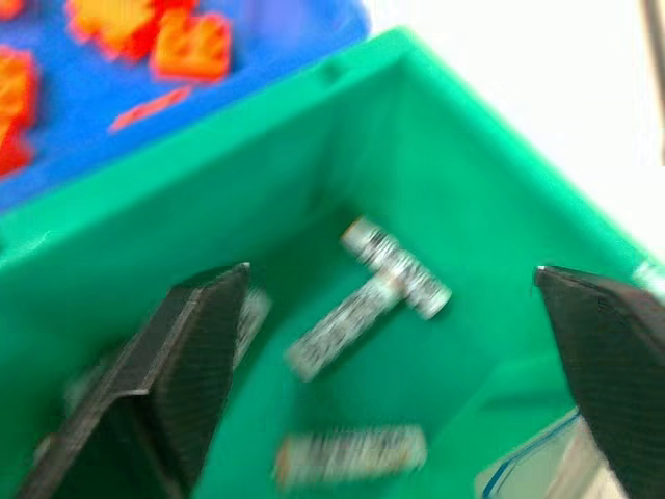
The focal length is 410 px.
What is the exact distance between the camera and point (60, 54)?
0.188m

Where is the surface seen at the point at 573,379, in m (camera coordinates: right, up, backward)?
(0.051, -0.027, -0.086)

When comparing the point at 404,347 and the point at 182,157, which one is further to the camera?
the point at 404,347

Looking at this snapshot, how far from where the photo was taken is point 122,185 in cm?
9.2

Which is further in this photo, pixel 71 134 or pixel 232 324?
pixel 71 134

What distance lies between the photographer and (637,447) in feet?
0.222

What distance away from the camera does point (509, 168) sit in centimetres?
12.0

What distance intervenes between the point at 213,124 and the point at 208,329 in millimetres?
54

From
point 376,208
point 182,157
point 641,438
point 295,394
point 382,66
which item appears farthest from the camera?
point 376,208

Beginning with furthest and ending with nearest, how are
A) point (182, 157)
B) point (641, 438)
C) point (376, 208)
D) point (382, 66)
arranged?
point (376, 208) > point (382, 66) > point (182, 157) > point (641, 438)

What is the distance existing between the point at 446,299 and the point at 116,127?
16.1 cm

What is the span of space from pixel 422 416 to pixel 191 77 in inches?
7.20

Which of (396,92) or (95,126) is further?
(95,126)

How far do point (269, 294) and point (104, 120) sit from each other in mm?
106

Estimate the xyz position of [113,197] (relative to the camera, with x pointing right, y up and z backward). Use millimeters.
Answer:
(-48, 12, -90)

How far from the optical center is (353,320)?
0.169 meters

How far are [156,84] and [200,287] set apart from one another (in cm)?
15.5

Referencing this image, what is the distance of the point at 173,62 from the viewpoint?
18.7cm

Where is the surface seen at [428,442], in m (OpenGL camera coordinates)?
(0.039, -0.076, -0.162)

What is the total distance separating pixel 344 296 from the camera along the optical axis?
0.580 ft

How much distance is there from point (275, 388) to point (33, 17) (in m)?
0.207

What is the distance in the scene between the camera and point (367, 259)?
0.181m

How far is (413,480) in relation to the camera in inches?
5.92
